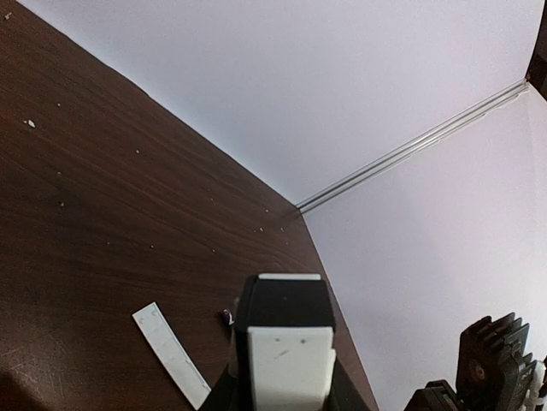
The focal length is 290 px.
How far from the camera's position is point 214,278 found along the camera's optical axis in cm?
32.8

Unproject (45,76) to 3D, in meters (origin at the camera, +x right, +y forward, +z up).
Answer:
(-0.242, 0.203, 0.141)

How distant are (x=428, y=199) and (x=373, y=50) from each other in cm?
47.7

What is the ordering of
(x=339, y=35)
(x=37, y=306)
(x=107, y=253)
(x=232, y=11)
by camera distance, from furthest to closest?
(x=339, y=35) > (x=232, y=11) > (x=107, y=253) > (x=37, y=306)

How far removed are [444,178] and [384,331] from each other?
0.485 m

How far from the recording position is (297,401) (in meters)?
0.065

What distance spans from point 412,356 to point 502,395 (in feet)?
2.355

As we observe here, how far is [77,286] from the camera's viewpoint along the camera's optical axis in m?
0.166

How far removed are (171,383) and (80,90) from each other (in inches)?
12.29

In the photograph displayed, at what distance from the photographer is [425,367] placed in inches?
25.17

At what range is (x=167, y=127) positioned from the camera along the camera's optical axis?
1.307 ft

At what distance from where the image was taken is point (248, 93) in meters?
0.488

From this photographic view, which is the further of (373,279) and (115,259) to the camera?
(373,279)

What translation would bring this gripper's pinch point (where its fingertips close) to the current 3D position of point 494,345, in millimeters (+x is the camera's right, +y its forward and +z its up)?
(85, -8, 0)

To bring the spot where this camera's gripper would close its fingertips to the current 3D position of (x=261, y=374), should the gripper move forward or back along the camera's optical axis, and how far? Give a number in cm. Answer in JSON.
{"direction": "back", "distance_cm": 3.1}

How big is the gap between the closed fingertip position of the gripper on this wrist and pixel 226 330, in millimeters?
225

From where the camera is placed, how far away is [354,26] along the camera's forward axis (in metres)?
0.428

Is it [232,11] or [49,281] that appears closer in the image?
[49,281]

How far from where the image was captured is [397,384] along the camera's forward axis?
655 millimetres

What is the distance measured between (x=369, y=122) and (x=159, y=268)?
612 millimetres

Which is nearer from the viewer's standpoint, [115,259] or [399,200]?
[115,259]

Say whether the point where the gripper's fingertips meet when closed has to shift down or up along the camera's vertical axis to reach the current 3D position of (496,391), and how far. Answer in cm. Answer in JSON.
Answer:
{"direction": "down", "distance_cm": 2.1}

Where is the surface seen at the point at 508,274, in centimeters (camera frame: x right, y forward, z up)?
(62.6, 61.2, -16.6)

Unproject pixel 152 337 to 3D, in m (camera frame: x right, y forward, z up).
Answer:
(-0.105, 0.203, -0.100)

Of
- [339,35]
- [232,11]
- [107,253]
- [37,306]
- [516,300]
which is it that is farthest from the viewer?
[516,300]

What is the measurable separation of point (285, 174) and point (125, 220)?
540mm

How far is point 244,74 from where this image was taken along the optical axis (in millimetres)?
450
